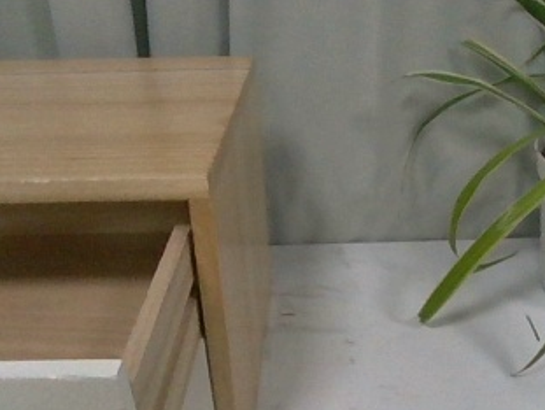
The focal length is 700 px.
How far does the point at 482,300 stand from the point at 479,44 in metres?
0.221

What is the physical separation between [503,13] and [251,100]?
0.238m

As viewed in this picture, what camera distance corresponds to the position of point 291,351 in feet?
1.815

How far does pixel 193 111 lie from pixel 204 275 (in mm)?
123

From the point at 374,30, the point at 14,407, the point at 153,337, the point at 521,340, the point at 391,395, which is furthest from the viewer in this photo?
the point at 374,30

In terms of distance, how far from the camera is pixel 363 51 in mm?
620

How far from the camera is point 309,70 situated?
0.629 m

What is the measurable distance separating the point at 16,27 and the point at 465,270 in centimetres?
42.2

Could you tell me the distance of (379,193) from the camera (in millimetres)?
683

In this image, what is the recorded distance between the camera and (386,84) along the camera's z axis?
2.068 ft

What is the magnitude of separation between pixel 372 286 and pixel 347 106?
16.6 cm

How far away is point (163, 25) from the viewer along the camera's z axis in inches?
23.93

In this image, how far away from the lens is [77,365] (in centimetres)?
23.0

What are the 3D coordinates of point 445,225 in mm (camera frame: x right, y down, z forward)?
(176, 20, 696)

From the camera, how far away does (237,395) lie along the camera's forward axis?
0.399m

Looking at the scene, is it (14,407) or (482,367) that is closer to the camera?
(14,407)

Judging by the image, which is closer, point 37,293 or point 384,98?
point 37,293

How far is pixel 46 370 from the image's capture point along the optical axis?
0.228 meters

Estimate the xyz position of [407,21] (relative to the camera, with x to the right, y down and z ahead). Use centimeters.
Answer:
(11.6, -15.4, 60.5)

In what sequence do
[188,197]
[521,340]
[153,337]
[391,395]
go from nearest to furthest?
1. [153,337]
2. [188,197]
3. [391,395]
4. [521,340]

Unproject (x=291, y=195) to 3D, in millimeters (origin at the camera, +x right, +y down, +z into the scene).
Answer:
(20, -8, 690)

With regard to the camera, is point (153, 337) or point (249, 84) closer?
point (153, 337)

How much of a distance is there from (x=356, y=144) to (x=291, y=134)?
61mm
